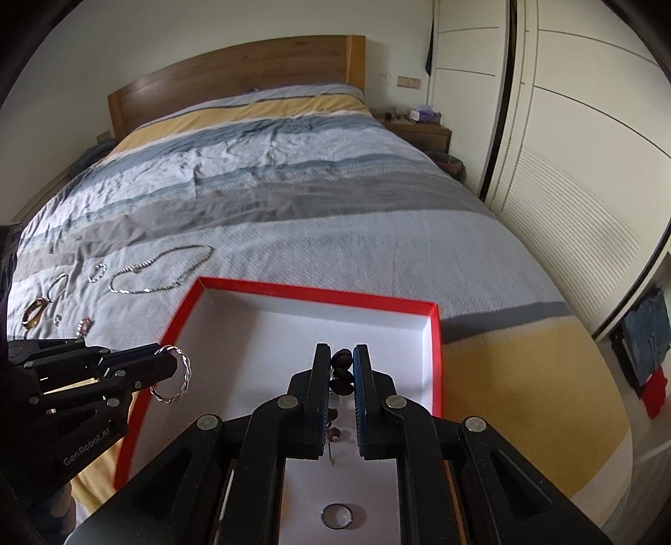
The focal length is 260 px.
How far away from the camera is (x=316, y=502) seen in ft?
0.412

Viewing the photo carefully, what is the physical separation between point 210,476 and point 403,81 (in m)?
2.036

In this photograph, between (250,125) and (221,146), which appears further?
(250,125)

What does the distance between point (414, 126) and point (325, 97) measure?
0.559m

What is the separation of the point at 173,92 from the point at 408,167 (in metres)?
1.732

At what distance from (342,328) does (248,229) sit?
0.189 m

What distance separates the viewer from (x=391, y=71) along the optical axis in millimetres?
1299

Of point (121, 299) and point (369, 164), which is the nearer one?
point (121, 299)

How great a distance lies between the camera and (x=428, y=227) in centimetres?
31.7

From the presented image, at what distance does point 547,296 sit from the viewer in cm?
24.2

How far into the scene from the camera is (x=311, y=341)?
20.8cm

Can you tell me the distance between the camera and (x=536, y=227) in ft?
2.744

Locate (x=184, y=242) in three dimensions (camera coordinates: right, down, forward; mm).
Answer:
(-214, -59, 303)

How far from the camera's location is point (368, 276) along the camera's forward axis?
0.840ft

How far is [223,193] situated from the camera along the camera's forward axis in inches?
15.94

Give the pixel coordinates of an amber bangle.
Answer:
[36,312]

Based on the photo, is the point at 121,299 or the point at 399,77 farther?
the point at 399,77

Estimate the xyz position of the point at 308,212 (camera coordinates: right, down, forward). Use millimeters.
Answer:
(-45, -99, 340)
